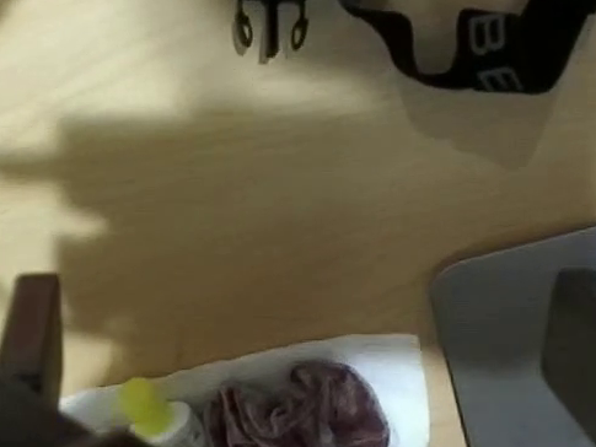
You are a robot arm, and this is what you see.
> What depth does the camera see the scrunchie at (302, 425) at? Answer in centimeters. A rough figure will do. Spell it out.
Fifty centimetres.
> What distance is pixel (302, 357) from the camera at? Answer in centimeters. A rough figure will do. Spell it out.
Fifty centimetres.
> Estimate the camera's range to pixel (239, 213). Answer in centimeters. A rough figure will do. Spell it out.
Forty-six centimetres.
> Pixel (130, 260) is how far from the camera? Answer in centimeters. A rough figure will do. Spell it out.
Forty-six centimetres.
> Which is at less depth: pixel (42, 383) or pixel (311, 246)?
Pixel (42, 383).
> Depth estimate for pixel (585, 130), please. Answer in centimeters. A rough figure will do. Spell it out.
Forty-six centimetres.
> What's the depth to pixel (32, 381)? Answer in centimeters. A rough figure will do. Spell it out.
Twelve centimetres.
